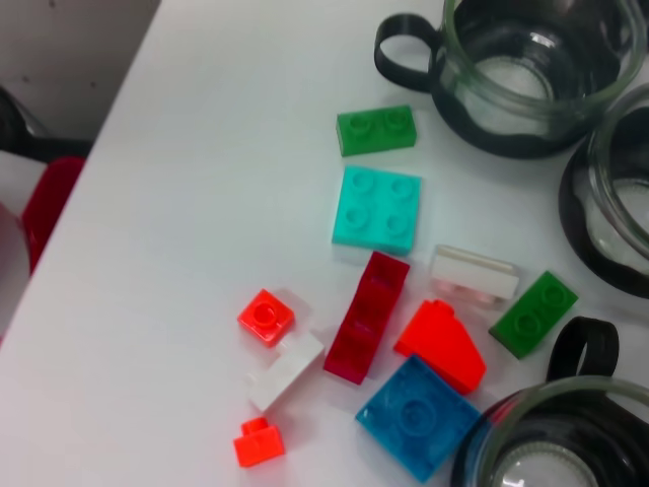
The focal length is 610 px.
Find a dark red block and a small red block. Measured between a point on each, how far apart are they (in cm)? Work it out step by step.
Dark red block: pixel (350, 357), depth ≈ 21.9 cm
Small red block: pixel (267, 317), depth ≈ 22.7 cm
Difference across the image ≈ 3.3 cm
Depth difference = 22.7 − 21.9 = 0.8 cm
Distance = √(difference across the image² + depth difference²) = √(3.3² + 0.8²) = 3.4 cm
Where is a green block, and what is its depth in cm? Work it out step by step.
Location: (546, 301)
Edges: (505, 346), (563, 285)
Apparent span = √((563 − 505)² + (346 − 285)²) = 84 px
Physical span ≈ 3.2 cm
Distance from the camera = focal length × physical span / apparent span = 610 × 3.2 / 84 = 23.2 cm
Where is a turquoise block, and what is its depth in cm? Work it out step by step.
Location: (379, 200)
Edges: (338, 203), (416, 217)
Apparent span = √((416 − 338)² + (217 − 203)²) = 79 px
Physical span ≈ 3.1 cm
Distance from the camera = focal length × physical span / apparent span = 610 × 3.1 / 79 = 23.9 cm
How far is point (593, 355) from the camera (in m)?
0.208
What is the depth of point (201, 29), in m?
0.280
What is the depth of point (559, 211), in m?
0.249
